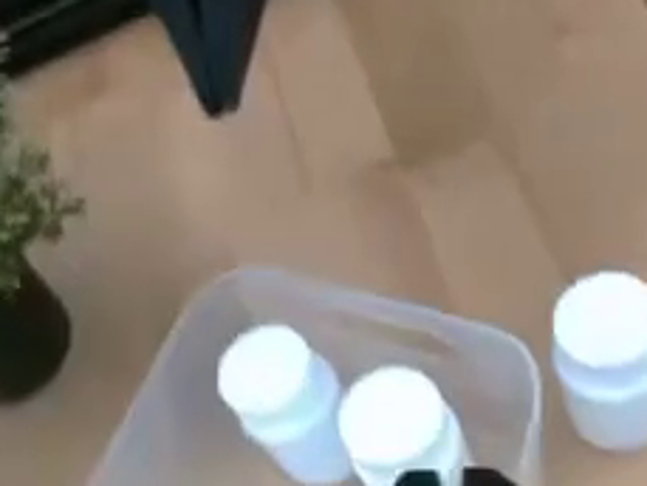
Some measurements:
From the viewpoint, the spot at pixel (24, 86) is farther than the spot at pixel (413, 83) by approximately 10.7 centimeters.
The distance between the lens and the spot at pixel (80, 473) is 41.4 centimeters.
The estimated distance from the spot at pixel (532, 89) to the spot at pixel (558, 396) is 16.6 centimeters.
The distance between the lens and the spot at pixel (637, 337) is 29.3 centimeters.
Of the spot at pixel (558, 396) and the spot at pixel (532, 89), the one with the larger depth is the spot at pixel (532, 89).
